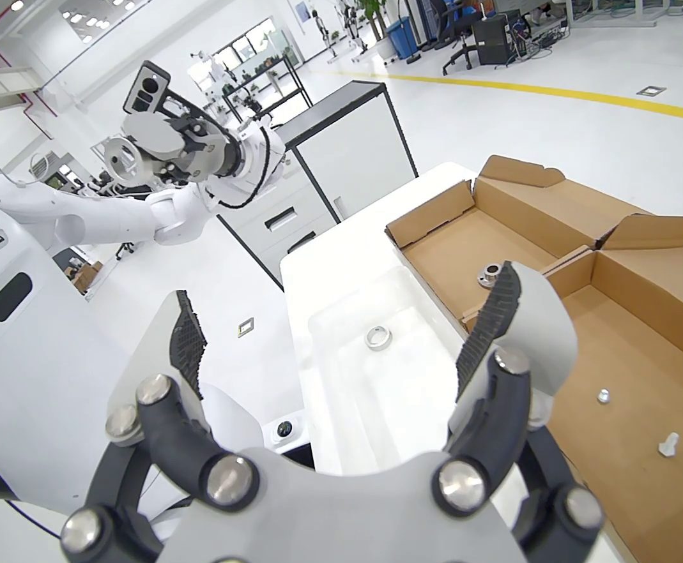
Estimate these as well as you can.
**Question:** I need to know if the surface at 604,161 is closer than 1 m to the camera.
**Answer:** no

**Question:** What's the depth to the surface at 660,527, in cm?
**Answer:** 25.0 cm

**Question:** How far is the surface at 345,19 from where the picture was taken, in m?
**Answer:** 4.717 m

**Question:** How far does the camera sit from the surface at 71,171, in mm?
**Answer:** 5170 mm

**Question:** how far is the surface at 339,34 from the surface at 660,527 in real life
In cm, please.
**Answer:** 668.5 cm

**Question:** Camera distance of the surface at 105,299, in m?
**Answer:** 3.550 m

